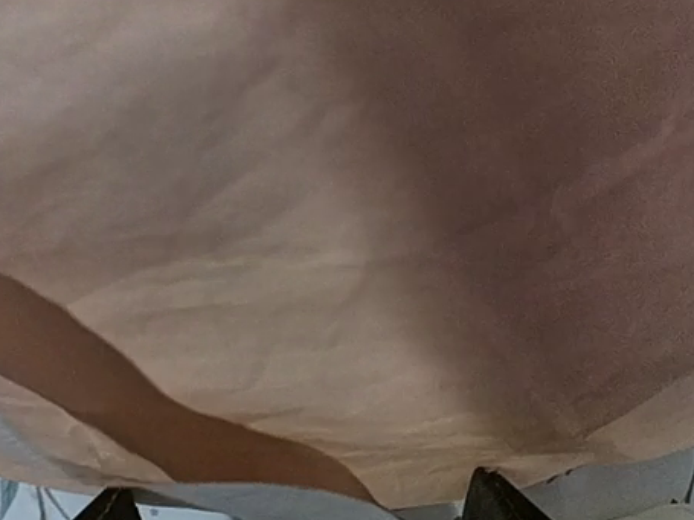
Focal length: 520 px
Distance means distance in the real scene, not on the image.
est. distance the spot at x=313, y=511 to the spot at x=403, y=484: 2.3 cm
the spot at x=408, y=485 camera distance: 11.8 cm
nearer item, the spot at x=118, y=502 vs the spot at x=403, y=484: the spot at x=118, y=502
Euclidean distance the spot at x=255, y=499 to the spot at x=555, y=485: 8.3 cm
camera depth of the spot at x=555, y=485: 13.1 cm
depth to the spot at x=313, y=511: 11.6 cm
